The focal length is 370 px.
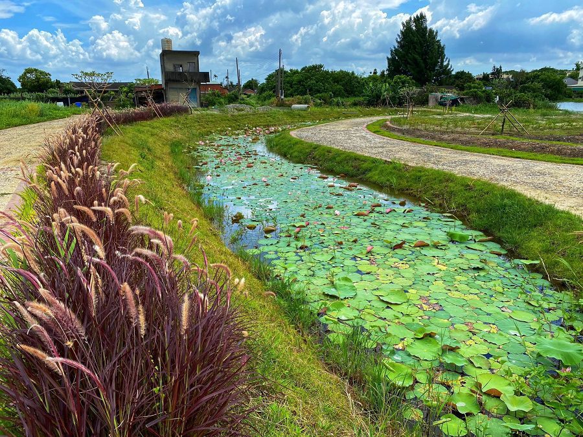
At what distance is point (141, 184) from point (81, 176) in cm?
245

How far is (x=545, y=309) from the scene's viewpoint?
352 centimetres

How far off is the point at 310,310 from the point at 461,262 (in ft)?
6.87

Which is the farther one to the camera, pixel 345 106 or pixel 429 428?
pixel 345 106

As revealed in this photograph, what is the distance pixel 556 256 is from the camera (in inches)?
173

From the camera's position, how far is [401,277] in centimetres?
413

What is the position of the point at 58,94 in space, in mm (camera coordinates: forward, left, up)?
(34938, 21744, 11552)

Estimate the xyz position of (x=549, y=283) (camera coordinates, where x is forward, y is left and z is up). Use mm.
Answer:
(3994, -2755, -698)

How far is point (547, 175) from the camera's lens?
7.56m

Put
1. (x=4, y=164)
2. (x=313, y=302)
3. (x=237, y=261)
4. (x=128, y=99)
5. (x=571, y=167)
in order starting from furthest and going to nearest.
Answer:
(x=128, y=99) → (x=571, y=167) → (x=4, y=164) → (x=237, y=261) → (x=313, y=302)

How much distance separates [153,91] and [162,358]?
37906 millimetres

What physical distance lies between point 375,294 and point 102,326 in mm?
2732

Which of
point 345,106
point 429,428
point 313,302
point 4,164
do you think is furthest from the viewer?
point 345,106

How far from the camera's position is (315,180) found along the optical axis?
9039 mm

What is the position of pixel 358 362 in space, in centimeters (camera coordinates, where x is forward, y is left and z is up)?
(281, -50, -109)

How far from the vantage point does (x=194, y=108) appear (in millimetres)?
25766

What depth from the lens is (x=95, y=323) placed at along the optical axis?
1490 mm

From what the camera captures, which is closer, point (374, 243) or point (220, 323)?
point (220, 323)

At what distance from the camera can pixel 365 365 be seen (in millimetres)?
2795

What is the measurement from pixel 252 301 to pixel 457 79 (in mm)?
57074

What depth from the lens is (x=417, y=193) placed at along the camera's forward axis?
25.2 ft

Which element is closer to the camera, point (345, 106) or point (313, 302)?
point (313, 302)

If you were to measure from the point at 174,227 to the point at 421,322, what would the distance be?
3054 mm
